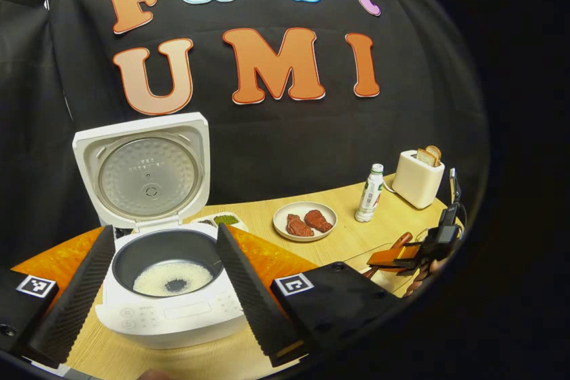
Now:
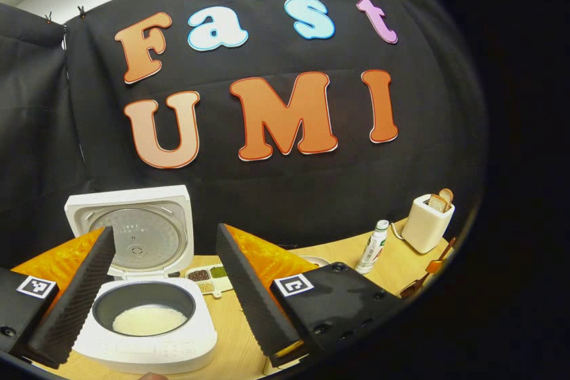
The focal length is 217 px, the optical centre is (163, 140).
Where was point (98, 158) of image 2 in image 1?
[85, 112]
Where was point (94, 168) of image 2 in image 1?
[81, 123]
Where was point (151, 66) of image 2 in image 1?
[142, 17]
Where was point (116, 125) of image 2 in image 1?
[103, 75]
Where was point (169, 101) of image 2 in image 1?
[161, 48]
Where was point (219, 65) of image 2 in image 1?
[211, 17]
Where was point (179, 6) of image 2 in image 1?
out of view
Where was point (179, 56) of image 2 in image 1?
[170, 8]
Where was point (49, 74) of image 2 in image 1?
[33, 30]
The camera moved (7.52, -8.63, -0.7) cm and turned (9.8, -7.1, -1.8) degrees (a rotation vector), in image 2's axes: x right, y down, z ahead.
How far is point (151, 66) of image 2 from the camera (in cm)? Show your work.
In image 1: (142, 17)
Lens distortion: too large to triangulate
Estimated depth ≈ 83.7 cm
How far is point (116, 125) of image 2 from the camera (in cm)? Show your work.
In image 1: (103, 75)
Lens distortion: too large to triangulate
Estimated depth ≈ 93.8 cm
